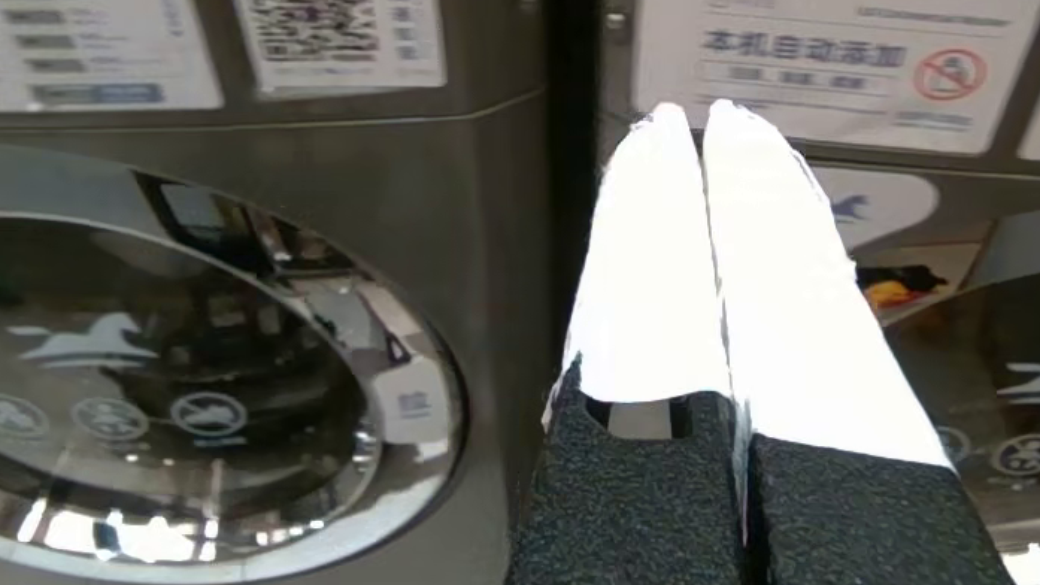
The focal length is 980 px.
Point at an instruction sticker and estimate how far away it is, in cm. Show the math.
Pixel: (863, 57)
Endpoints: (639, 33), (1017, 74)
Size in pixels = sqrt((1017 - 639)**2 + (74 - 33)**2) = 380 px
Real size ~ 19.5 cm
Distance = focal length * real size / size in pixels = 980 * 19.5 / 380 = 50.3 cm
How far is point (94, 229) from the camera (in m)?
0.618
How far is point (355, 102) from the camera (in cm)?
54.9
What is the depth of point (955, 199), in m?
0.563
